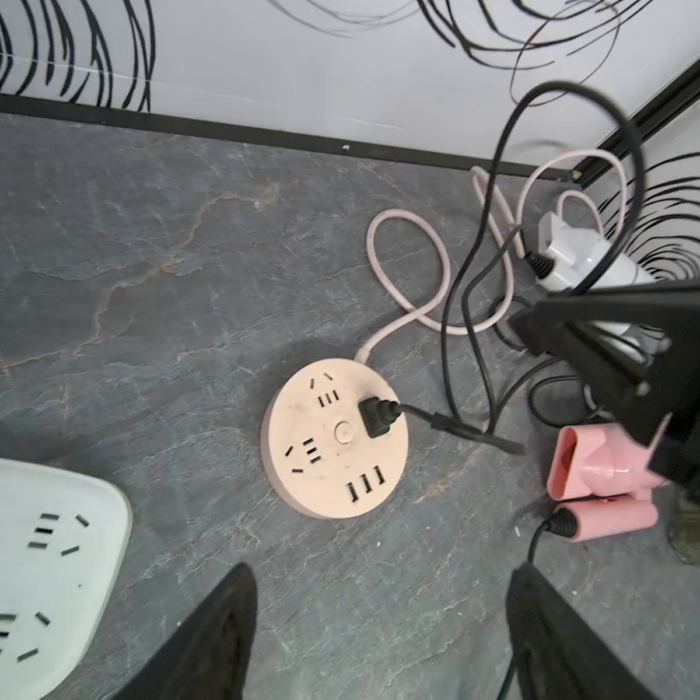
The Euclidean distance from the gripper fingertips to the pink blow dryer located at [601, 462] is 14 inches.
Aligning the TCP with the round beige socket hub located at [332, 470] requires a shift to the left.
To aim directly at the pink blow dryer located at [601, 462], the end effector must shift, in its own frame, down.
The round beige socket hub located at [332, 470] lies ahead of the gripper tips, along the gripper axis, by 6 inches.
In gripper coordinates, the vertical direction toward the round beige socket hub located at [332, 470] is down.
